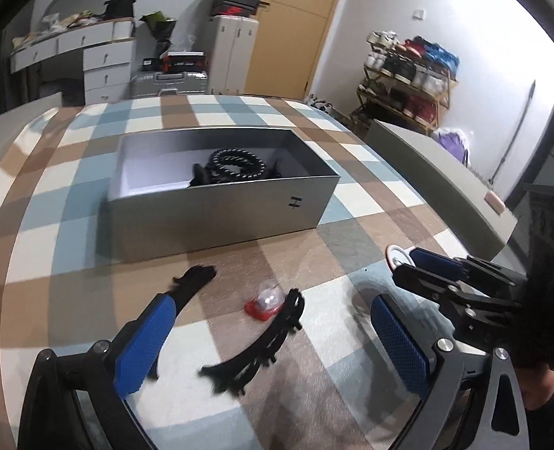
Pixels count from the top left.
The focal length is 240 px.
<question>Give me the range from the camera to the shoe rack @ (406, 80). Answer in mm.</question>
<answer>1114 mm</answer>
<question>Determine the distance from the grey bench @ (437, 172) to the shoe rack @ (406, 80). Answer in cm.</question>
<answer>119.1 cm</answer>
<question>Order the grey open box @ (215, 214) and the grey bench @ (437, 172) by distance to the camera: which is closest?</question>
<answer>the grey open box</answer>
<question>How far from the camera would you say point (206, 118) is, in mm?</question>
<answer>380 mm</answer>
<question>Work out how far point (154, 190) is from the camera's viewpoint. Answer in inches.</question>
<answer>8.6 in</answer>
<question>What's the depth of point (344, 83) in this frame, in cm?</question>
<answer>191.8 cm</answer>
